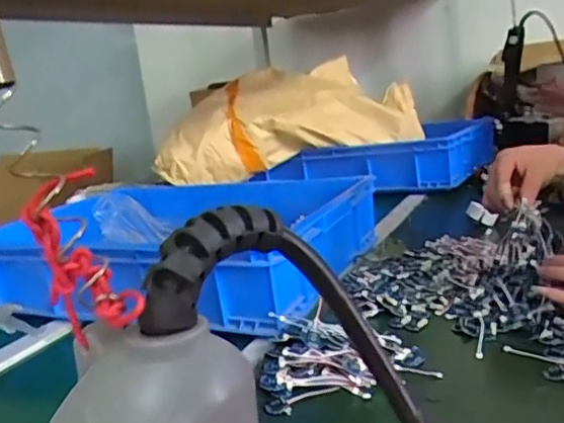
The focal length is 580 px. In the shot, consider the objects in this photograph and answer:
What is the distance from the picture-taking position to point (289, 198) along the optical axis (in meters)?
1.159

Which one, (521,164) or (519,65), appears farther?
(519,65)

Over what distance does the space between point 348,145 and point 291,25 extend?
32.57 inches

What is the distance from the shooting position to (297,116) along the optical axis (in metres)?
1.447

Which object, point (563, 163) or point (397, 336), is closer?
point (397, 336)

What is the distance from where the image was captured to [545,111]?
1.486m

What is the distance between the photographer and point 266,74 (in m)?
1.501

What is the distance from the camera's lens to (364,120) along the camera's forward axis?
1.449 metres

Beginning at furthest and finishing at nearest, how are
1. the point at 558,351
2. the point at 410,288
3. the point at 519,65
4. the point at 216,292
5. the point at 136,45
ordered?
1. the point at 136,45
2. the point at 519,65
3. the point at 410,288
4. the point at 216,292
5. the point at 558,351

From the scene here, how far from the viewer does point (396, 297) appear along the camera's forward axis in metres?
0.775

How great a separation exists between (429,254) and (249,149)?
1.981 ft

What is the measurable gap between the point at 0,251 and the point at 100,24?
6.677 ft

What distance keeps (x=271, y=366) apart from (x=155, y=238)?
0.408 m

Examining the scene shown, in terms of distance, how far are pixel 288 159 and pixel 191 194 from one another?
1.190ft

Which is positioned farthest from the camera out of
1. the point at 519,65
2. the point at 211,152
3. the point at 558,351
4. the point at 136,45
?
the point at 136,45

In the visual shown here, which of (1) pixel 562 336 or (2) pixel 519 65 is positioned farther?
(2) pixel 519 65

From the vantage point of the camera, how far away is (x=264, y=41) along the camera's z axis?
2187mm

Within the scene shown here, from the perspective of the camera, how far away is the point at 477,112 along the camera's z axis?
2.055 m

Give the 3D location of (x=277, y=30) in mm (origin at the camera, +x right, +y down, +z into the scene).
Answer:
(-15, -657, 2117)

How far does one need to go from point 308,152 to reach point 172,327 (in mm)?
1366

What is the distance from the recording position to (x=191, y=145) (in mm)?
1361

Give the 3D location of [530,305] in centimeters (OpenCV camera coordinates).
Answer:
(29.6, 11.2, 69.5)

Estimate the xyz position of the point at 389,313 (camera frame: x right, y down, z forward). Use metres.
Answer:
(0.137, 0.130, 0.742)
